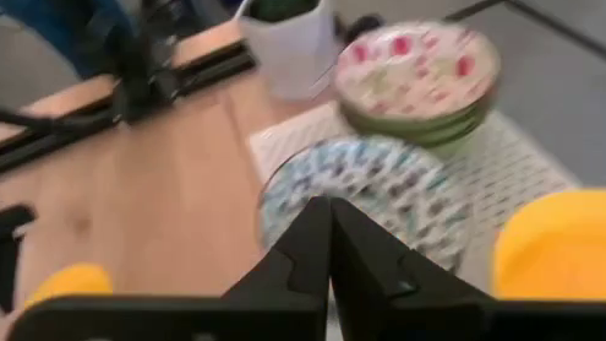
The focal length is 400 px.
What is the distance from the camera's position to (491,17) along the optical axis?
6.269 ft

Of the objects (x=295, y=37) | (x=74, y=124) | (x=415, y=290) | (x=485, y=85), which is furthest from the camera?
(x=74, y=124)

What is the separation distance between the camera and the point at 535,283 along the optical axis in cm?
26.4

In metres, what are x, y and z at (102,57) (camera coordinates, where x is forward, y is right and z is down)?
(0.624, -0.325, -0.183)

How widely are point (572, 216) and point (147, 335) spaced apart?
30.5cm

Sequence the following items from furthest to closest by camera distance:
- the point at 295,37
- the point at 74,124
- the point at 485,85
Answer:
1. the point at 74,124
2. the point at 295,37
3. the point at 485,85

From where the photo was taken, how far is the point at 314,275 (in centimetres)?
6.6

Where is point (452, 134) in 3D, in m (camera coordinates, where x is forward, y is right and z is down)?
(0.339, 0.125, -0.031)

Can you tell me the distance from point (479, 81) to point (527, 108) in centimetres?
129.8

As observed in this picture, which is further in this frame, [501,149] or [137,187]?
[137,187]

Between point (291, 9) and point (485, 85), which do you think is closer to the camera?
point (485, 85)

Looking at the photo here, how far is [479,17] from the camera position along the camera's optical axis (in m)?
1.93

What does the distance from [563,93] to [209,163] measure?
139.6 cm

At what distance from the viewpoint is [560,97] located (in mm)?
1466

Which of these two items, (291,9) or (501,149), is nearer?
(501,149)

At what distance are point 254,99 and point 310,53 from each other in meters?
0.17

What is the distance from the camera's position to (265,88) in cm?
78.8

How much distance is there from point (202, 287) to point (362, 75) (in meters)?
0.32

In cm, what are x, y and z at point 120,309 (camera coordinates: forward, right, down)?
(3.4, -1.6, 1.2)

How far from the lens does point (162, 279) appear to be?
0.52 metres

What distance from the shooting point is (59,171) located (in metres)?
0.72

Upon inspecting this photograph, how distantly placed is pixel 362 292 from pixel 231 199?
0.54 meters

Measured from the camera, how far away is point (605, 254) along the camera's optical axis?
0.26 m
